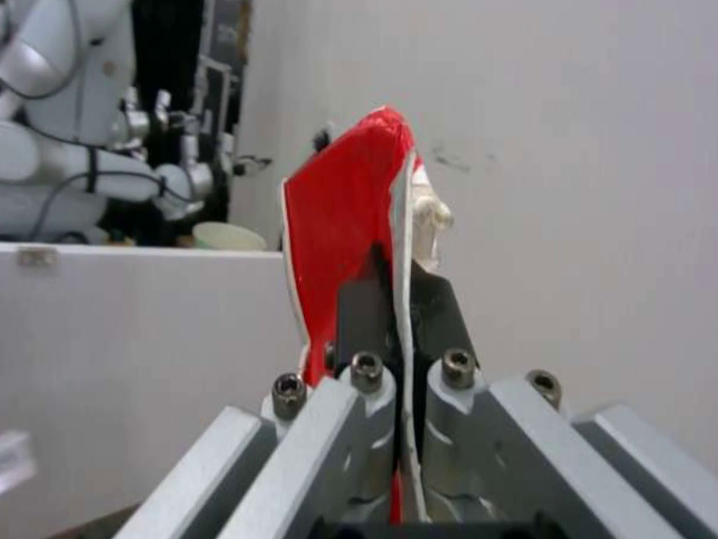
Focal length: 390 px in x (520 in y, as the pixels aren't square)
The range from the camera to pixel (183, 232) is 1224 millimeters.
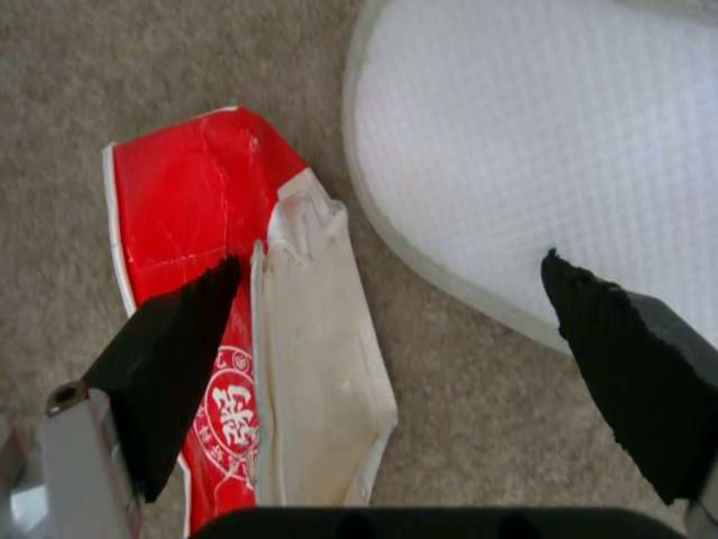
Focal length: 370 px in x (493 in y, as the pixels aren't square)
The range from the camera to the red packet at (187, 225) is 131 millimeters.
